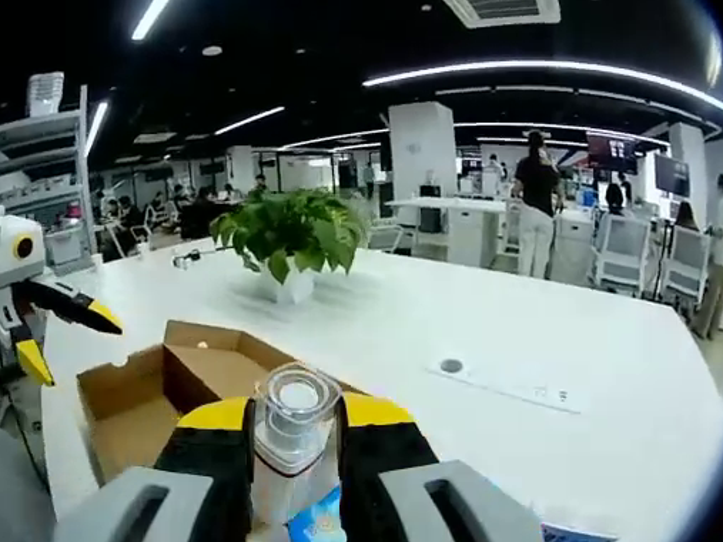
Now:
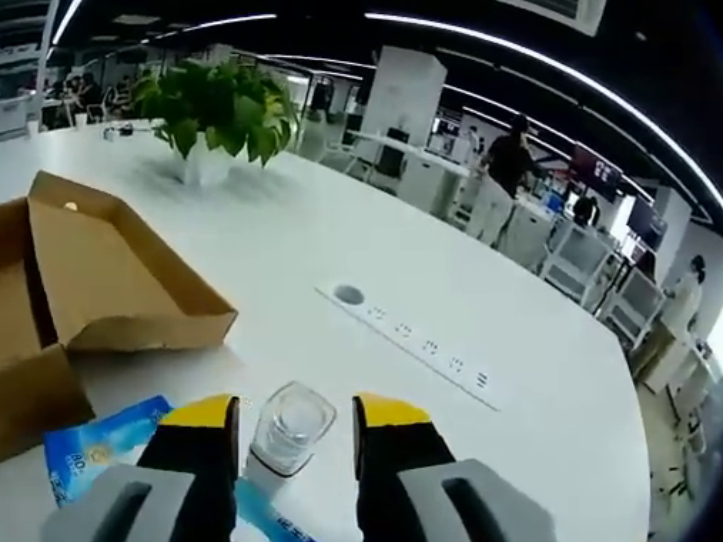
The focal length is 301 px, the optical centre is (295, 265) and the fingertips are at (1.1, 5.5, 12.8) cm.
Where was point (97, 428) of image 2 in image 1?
[321, 505]
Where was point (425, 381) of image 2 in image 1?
[522, 413]
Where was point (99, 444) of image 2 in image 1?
[325, 515]
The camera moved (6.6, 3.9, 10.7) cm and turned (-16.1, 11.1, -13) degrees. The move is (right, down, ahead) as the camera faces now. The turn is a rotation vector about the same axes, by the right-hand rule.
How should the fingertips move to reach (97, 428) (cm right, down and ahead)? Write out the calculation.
In image 1: (321, 505)
Lens distortion: too large to triangulate
Depth by eye ≈ 13.9 cm
Right of the camera ≈ -12.5 cm
Down from the camera ≈ 10.3 cm
From the fingertips = (right, down, depth) - fingertips = (-12.5, 10.3, 13.9) - (1.1, 5.5, 12.8) = (-13.6, 4.8, 1.1) cm
Between the fingers? no
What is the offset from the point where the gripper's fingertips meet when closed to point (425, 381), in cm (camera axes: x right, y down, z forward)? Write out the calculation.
In image 1: (522, 413)
Lens distortion: too large to triangulate
Depth by eye ≈ 29.3 cm
Right of the camera ≈ 14.4 cm
Down from the camera ≈ 12.8 cm
From the fingertips = (right, down, depth) - fingertips = (14.4, 12.8, 29.3) - (1.1, 5.5, 12.8) = (13.3, 7.3, 16.5) cm
Between the fingers? no
